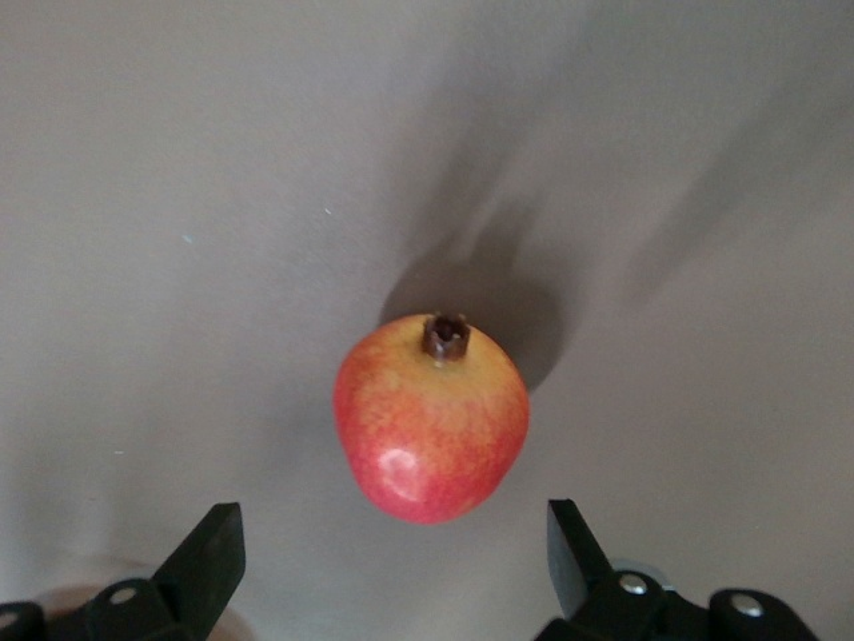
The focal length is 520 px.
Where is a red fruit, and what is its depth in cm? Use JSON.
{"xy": [431, 399], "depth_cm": 17.3}
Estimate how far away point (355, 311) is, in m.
0.225
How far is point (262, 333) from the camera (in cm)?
23.5
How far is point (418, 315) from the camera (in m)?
0.200
